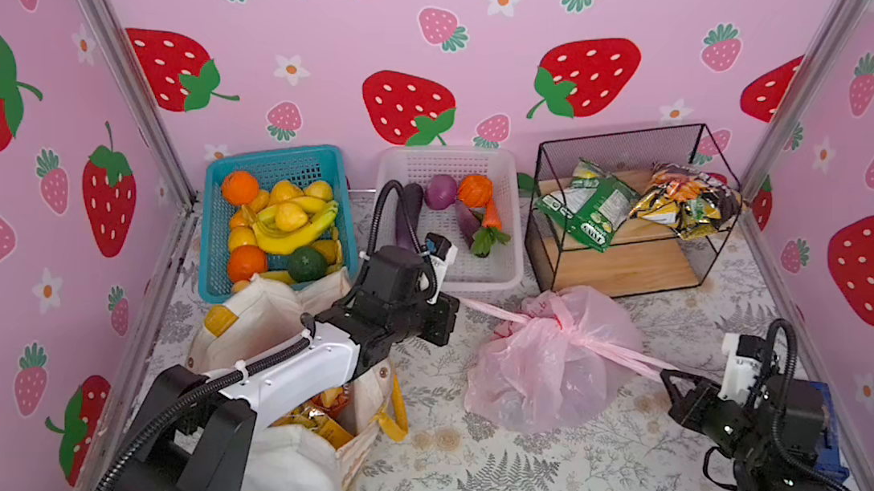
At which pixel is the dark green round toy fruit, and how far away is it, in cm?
(304, 264), 101.8 cm
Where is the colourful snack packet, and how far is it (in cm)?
(694, 203), 92.4 cm
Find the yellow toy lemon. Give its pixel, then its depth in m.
(290, 217), 1.085 m
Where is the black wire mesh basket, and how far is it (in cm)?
(638, 212), 90.7 cm
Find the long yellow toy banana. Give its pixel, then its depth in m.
(267, 229), 1.117 m
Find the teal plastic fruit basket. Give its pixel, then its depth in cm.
(331, 167), 117.7 cm
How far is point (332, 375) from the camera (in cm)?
62.7
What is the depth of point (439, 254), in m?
0.800
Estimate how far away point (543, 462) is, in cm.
88.4
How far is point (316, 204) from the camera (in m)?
1.142
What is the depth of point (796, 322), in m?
1.101
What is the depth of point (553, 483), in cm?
86.5
